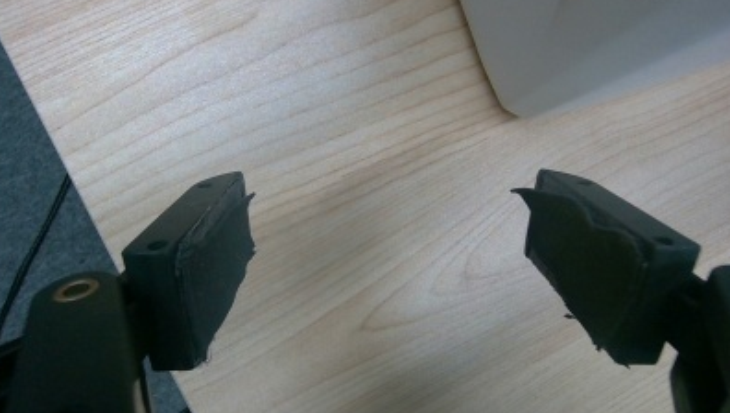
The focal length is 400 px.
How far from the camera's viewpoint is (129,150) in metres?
0.150

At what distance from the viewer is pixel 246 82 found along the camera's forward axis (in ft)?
0.515

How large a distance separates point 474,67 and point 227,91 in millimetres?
102

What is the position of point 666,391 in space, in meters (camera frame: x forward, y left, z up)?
(0.173, -0.131, -0.081)

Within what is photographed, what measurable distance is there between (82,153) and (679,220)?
0.250 meters

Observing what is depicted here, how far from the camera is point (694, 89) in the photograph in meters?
0.182

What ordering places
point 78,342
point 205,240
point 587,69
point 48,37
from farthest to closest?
point 48,37 > point 587,69 > point 205,240 > point 78,342

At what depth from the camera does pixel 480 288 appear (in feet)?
0.541

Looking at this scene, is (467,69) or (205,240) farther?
(467,69)

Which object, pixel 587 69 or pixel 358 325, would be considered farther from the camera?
pixel 358 325

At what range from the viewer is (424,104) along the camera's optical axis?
0.166m

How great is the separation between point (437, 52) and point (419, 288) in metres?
0.098

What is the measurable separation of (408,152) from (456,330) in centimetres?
7.6

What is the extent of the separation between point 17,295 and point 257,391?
2.653 ft

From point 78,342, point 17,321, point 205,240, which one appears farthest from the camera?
point 17,321

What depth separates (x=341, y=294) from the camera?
0.158 metres

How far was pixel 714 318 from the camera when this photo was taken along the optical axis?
64mm

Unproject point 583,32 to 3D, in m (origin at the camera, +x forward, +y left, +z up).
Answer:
(0.112, -0.061, 0.049)

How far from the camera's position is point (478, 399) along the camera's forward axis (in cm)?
16.3

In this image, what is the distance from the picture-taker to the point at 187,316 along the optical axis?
0.075 meters

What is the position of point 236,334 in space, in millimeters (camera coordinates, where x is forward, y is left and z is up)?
(152, 49, -49)

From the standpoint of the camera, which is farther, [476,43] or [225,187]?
[476,43]

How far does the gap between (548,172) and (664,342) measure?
0.144 ft
